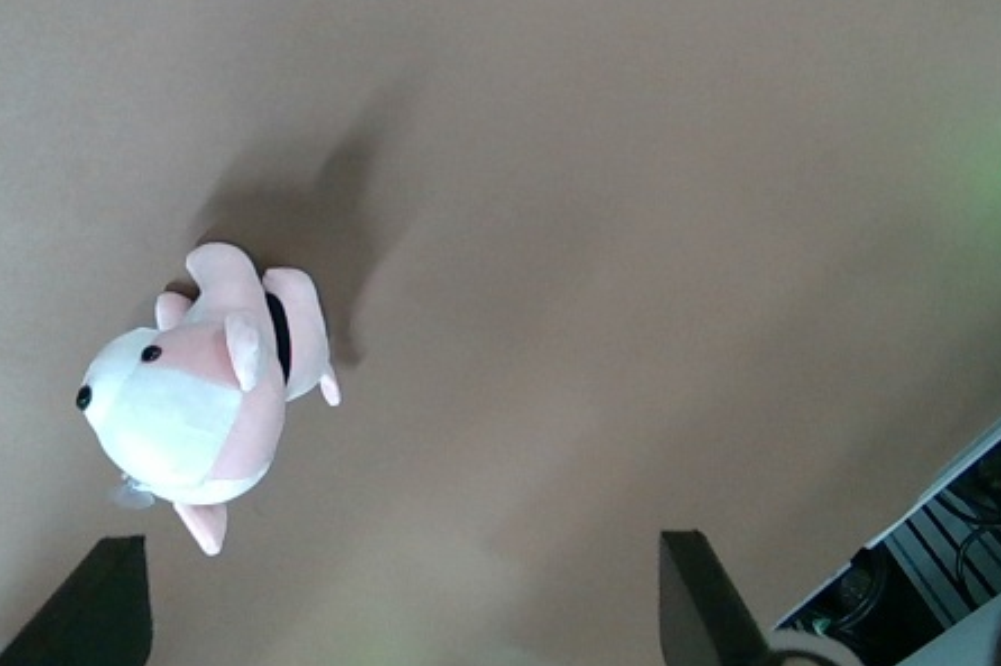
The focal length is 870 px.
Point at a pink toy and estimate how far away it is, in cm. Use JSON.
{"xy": [182, 400], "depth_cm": 46.0}
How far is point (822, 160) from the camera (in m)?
0.614
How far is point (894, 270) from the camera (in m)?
0.669
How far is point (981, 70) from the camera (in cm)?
59.7
